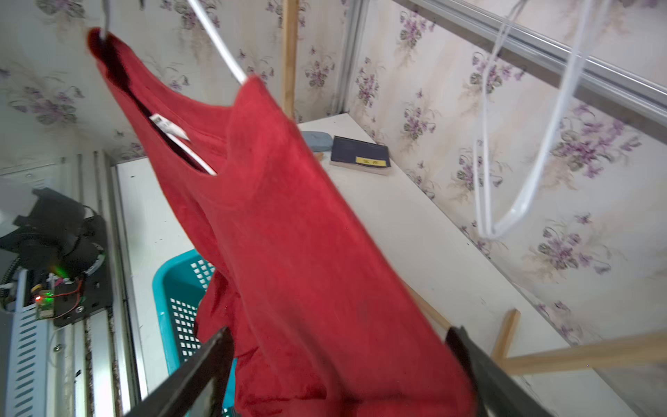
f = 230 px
left or right from the gripper to the basket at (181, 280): left
pre-approach gripper alignment for the dark red t-shirt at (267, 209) (millimeters; count left and down as positive): +27, -46
the basket ahead of fingertips along the gripper's axis (millimeters): 219
gripper advance to level with the dark red t-shirt (millimeters): 18
